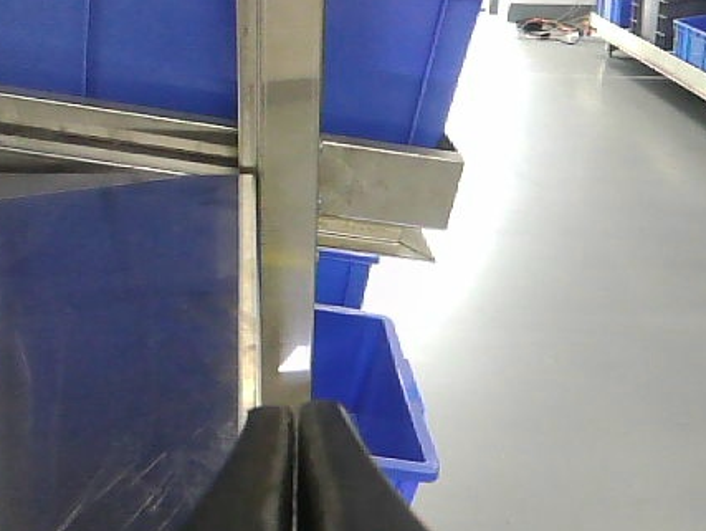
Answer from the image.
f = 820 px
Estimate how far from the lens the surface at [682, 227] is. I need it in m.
2.567
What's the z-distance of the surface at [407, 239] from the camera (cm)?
77.9
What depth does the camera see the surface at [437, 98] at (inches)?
29.4
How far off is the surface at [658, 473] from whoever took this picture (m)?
1.565
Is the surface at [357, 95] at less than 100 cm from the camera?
yes
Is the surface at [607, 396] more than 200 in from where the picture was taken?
no
